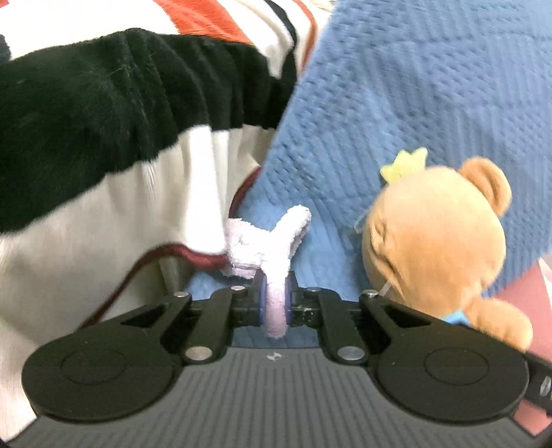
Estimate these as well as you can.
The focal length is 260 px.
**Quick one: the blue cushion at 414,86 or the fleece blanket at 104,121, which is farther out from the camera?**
The farther one is the blue cushion.

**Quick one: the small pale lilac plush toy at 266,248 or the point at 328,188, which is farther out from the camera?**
The farther one is the point at 328,188.

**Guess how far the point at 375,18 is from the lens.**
Approximately 13.0 centimeters.

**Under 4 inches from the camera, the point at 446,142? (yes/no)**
no

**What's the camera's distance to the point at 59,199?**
That's 7.4 centimeters.

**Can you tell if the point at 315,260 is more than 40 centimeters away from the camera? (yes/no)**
no

